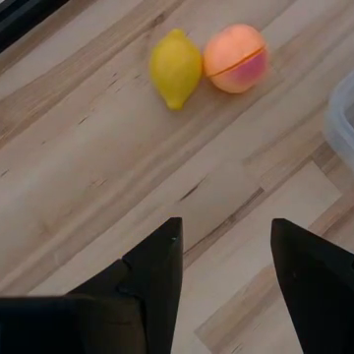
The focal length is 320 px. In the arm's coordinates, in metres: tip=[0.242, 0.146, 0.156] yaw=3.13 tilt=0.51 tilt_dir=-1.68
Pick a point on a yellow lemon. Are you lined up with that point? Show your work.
Yellow lemon: at (176, 67)
Spot straight below the gripper: (201, 232)
Offset right in the picture ~ -0.021 m
Offset up in the picture ~ 0.126 m
Picture right, in the arm's axes = (cos(yaw), sin(yaw)) = (cos(3.13), sin(3.13)) = (-1.000, 0.012)
Picture up, in the arm's axes = (-sin(yaw), cos(yaw)) = (-0.012, -1.000)
Move = offset right * picture right + offset up * picture up = -0.021 * (-1.000, 0.012) + 0.126 * (-0.012, -1.000) = (0.019, -0.126) m
Goal = tip + move = (0.242, 0.146) + (0.019, -0.126) = (0.261, 0.020) m
Distance to move = sqrt(0.019**2 + (-0.126)**2) = 0.127 m
Lined up (within 0.02 m)? 0.127 >= 0.02, so no
